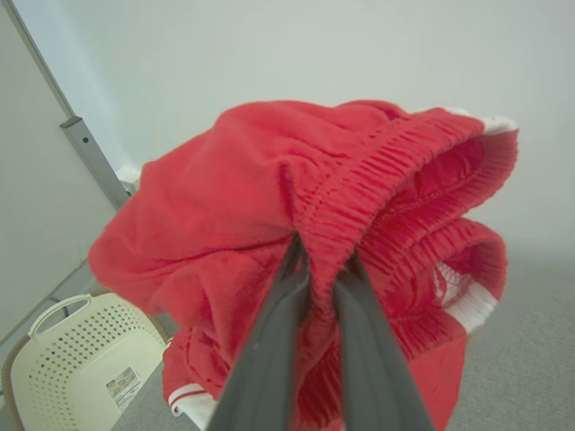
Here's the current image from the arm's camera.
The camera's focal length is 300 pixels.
### Please tell me the depth of the metal rail at pixel (90, 156) as seen from the camera. [millimetres] Just the number.
795

### Can you measure pixel (160, 72) to the metal rail at pixel (90, 156) in millimetres? Just the number.
367

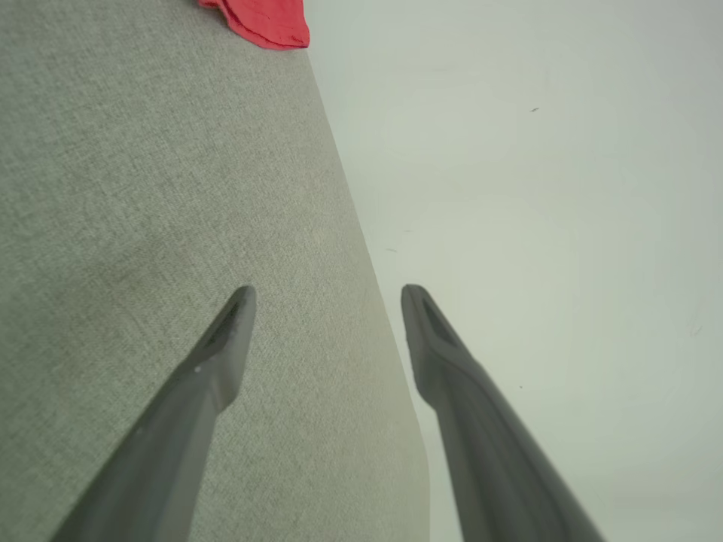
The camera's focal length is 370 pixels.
### Please tell me the depth of the garment at pixel (263, 22) as seen from the camera. [millimetres] Just the number.
245

### Can you measure the garment at pixel (263, 22) to pixel (111, 380) in millimetres? Just the number.
242

